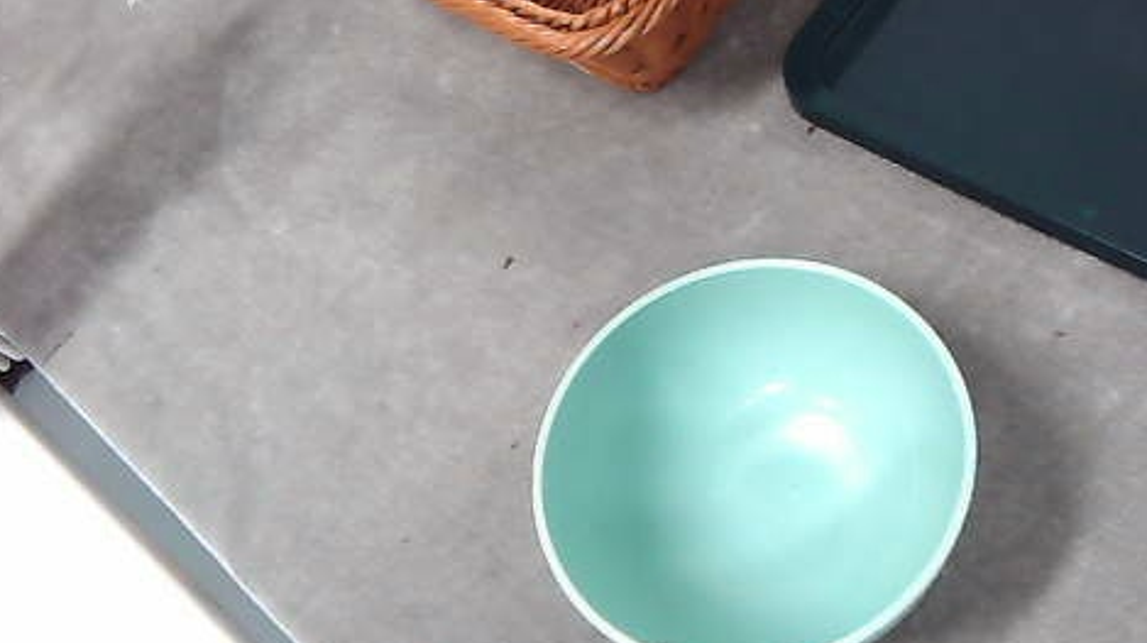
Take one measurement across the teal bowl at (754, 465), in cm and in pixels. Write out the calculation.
Actual size ~ 11.9 cm
Edge pixels: (534, 468), (974, 468)
Size in the image = 974 - 534 = 440 px
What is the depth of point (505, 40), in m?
0.468
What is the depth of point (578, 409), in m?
0.324
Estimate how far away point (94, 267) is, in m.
0.496
